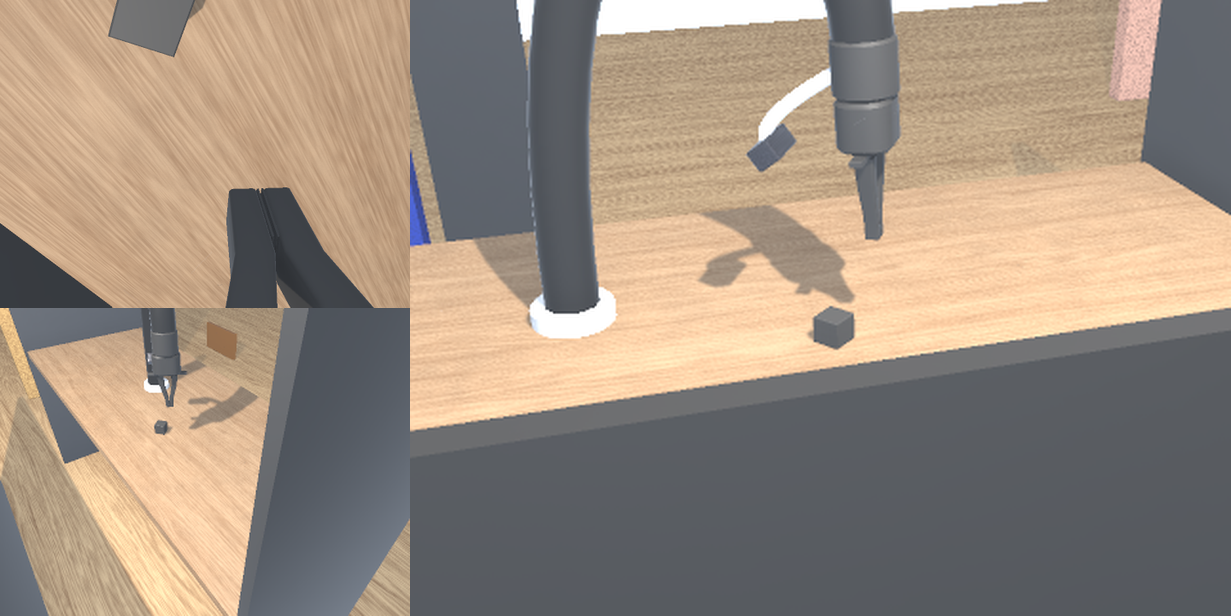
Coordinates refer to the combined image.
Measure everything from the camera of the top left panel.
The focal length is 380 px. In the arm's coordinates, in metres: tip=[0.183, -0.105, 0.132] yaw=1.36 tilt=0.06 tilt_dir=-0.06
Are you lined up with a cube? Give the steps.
Cube: at (151, 23)
Spot straight below the gripper: (215, 60)
Offset right in the image: about -0.032 m
Offset up in the image: about 0.030 m
Image right, in the arm's axes = (cos(yaw), sin(yaw)) = (cos(1.36), sin(1.36)) = (0.209, 0.978)
Image up, in the arm's axes = (-sin(yaw), cos(yaw)) = (-0.978, 0.209)
Move = offset right * image right + offset up * image up = -0.032 * (0.209, 0.978) + 0.030 * (-0.978, 0.209) = (-0.036, -0.025) m
Goal = tip + move = (0.183, -0.105) + (-0.036, -0.025) = (0.147, -0.130) m
Length of the move = sqrt((-0.036)^2 + (-0.025)^2) = 0.044 m
Lined up (within 0.02 m)? 0.044 >= 0.02, so no
